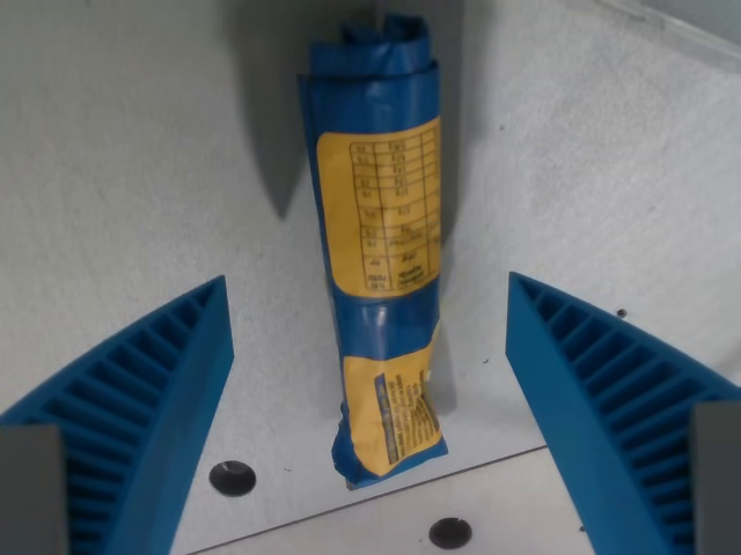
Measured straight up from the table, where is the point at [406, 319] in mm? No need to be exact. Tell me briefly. Relative to the table, the height of the point at [406, 319] is 31 mm.
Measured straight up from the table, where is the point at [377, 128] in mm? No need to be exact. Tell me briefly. Relative to the table, the height of the point at [377, 128] is 33 mm.
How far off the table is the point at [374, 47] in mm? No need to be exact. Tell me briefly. Measured up from the table, the point at [374, 47] is at 31 mm.
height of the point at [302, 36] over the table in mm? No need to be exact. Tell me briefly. The point at [302, 36] is 0 mm above the table.
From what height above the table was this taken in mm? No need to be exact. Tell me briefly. The lens's height over the table is 211 mm.
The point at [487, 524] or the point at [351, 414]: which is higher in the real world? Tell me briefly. The one that's higher is the point at [351, 414].
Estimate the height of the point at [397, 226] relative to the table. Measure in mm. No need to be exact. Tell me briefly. The point at [397, 226] is 33 mm above the table.
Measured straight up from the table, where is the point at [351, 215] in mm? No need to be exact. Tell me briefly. Relative to the table, the height of the point at [351, 215] is 29 mm.
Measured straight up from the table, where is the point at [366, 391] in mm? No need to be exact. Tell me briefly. Measured up from the table, the point at [366, 391] is at 30 mm.
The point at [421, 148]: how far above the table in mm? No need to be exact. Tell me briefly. The point at [421, 148] is 31 mm above the table.
